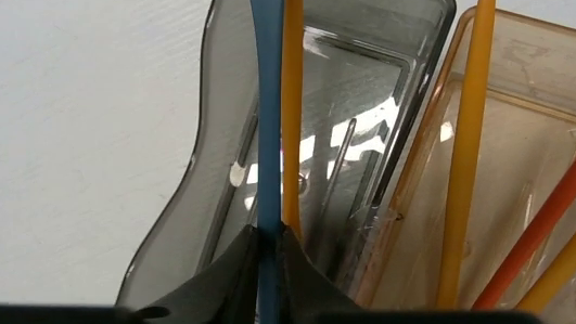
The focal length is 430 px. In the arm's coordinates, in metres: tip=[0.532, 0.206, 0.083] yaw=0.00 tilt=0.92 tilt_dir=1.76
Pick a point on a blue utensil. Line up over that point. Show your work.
Blue utensil: at (266, 86)
Going straight down, the gripper lands at: (268, 236)
Error right in the picture ~ 0.002 m
Error up in the picture ~ 0.049 m
Picture right, in the arm's axes = (cos(yaw), sin(yaw)) = (cos(0.00), sin(0.00)) = (1.000, 0.000)
Picture up, in the arm's axes = (-sin(yaw), cos(yaw)) = (0.000, 1.000)
Move = error right * picture right + error up * picture up = 0.002 * (1.000, 0.000) + 0.049 * (0.000, 1.000) = (0.002, 0.049) m
New position = tip + move = (0.532, 0.206) + (0.002, 0.049) = (0.534, 0.255) m
Length of the move = sqrt(0.002**2 + 0.049**2) = 0.049 m
Lined up before the move (within 0.02 m)? 0.049 >= 0.02, so no
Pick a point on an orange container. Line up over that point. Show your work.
Orange container: at (525, 172)
Going straight down, the gripper lands at: (268, 236)
Error right in the picture ~ 0.100 m
Error up in the picture ~ 0.025 m
Picture right, in the arm's axes = (cos(yaw), sin(yaw)) = (cos(0.00), sin(0.00)) = (1.000, 0.000)
Picture up, in the arm's axes = (-sin(yaw), cos(yaw)) = (0.000, 1.000)
Move = error right * picture right + error up * picture up = 0.100 * (1.000, 0.000) + 0.025 * (0.000, 1.000) = (0.100, 0.025) m
New position = tip + move = (0.532, 0.206) + (0.100, 0.025) = (0.632, 0.231) m
Length of the move = sqrt(0.100**2 + 0.025**2) = 0.103 m
Lined up before the move (within 0.02 m)? 0.103 >= 0.02, so no
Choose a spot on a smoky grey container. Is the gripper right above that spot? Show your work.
Smoky grey container: at (373, 43)
Going straight down, the gripper lands at: (268, 236)
Error right in the picture ~ 0.033 m
Error up in the picture ~ 0.084 m
Picture right, in the arm's axes = (cos(yaw), sin(yaw)) = (cos(0.00), sin(0.00)) = (1.000, 0.000)
Picture up, in the arm's axes = (-sin(yaw), cos(yaw)) = (0.000, 1.000)
Move = error right * picture right + error up * picture up = 0.033 * (1.000, 0.000) + 0.084 * (0.000, 1.000) = (0.033, 0.084) m
New position = tip + move = (0.532, 0.206) + (0.033, 0.084) = (0.565, 0.290) m
Length of the move = sqrt(0.033**2 + 0.084**2) = 0.090 m
Lined up (within 0.02 m)? 0.090 >= 0.02, so no
